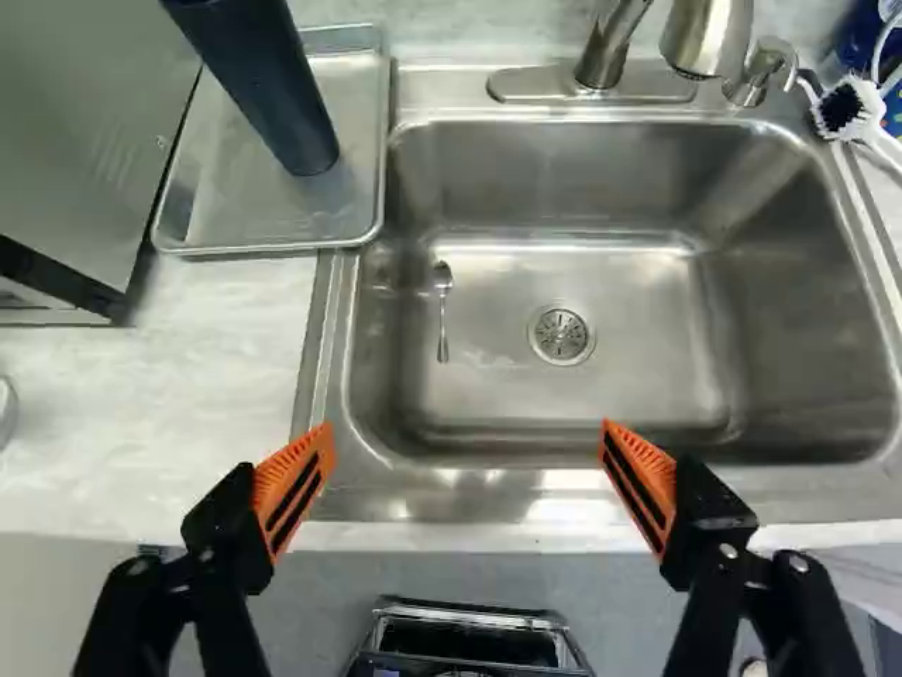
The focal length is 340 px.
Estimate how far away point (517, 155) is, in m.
0.458
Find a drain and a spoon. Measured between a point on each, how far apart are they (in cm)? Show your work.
Drain: at (563, 334), depth ≈ 55.7 cm
Spoon: at (443, 291), depth ≈ 56.8 cm
Gap in the image plane ≈ 21.1 cm
Depth gap = 56.8 − 55.7 = 1.1 cm
Straight-line distance = √(gap in the image plane² + depth gap²) = √(21.1² + 1.1²) = 21.1 cm
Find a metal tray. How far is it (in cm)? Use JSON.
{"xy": [247, 198], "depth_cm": 37.2}
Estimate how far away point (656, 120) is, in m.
0.415
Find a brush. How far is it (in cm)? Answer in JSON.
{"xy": [844, 112], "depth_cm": 37.0}
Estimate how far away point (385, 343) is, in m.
0.413
